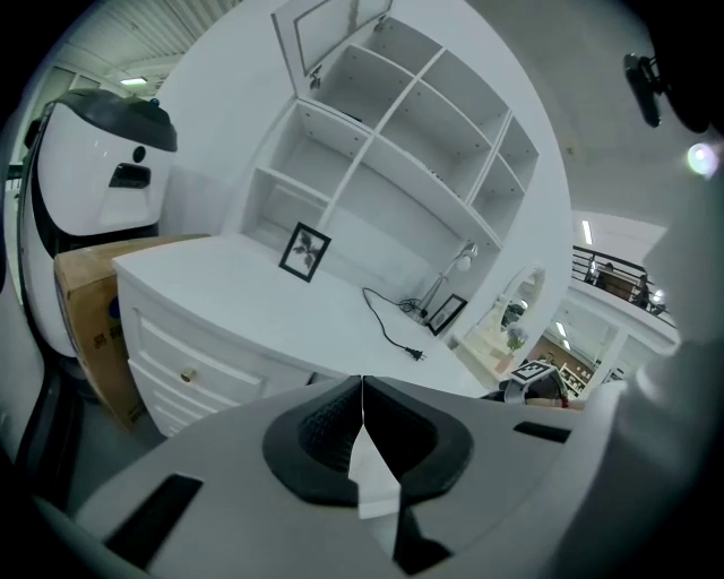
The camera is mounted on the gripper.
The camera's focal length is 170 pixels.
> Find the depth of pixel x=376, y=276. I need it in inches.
33.1 in
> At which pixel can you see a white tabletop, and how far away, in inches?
x=227, y=290, 10.4 in
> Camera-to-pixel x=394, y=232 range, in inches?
30.6 in
